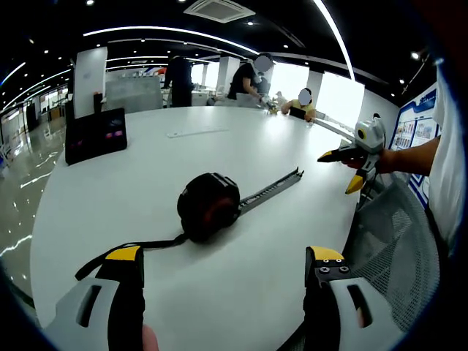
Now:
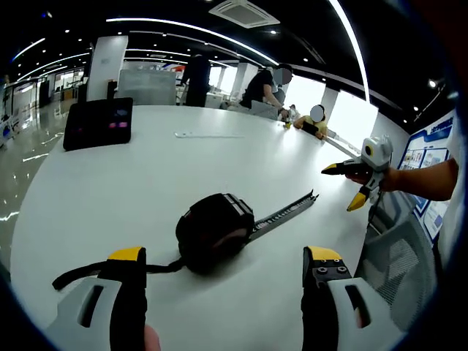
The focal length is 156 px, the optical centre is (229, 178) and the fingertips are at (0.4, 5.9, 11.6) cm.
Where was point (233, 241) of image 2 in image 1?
[224, 210]
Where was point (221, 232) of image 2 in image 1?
[212, 202]
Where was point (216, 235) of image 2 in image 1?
[209, 205]
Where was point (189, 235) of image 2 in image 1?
[187, 208]
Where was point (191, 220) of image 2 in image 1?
[188, 197]
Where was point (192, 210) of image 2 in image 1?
[188, 189]
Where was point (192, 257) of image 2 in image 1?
[193, 229]
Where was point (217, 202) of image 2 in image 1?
[207, 180]
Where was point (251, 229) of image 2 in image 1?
[239, 201]
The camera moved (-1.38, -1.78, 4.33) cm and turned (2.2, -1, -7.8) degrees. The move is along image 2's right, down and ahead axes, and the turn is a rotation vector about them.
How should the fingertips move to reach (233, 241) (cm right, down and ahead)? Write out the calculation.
Same point in image 1: (224, 210)
Lens distortion: too large to triangulate
Estimated depth ≈ 15.2 cm
Right of the camera ≈ 0.4 cm
Down from the camera ≈ 6.6 cm
Offset = (right, down, depth) - fingertips = (0.4, 6.6, 15.2) - (0.4, 5.9, 11.6) = (0.0, 0.7, 3.6) cm
Is that point where the fingertips would close? no
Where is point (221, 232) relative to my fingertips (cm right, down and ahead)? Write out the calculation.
Same point in image 1: (212, 202)
Lens distortion: too large to triangulate
Estimated depth ≈ 13.0 cm
Right of the camera ≈ -0.7 cm
Down from the camera ≈ 4.7 cm
Offset = (right, down, depth) - fingertips = (-0.7, 4.7, 13.0) - (0.4, 5.9, 11.6) = (-1.1, -1.2, 1.4) cm
Is that point where the fingertips would close? maybe
